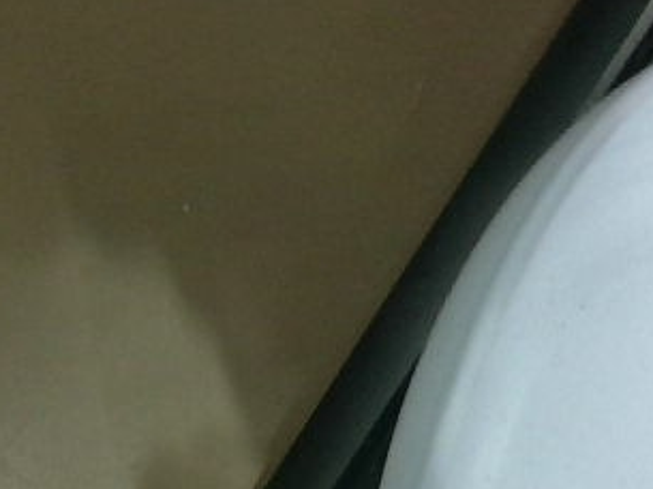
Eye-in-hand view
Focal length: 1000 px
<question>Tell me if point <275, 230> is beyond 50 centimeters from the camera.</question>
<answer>nope</answer>
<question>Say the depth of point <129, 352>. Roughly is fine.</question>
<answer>23 centimeters</answer>
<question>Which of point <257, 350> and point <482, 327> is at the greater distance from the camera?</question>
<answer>point <257, 350></answer>
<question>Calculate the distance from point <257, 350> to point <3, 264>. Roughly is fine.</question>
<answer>6 centimeters</answer>
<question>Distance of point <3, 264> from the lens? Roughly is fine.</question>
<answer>21 centimeters</answer>
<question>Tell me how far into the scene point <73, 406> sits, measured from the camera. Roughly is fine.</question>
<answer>23 centimeters</answer>
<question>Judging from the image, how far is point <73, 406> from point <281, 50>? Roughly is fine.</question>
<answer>9 centimeters</answer>
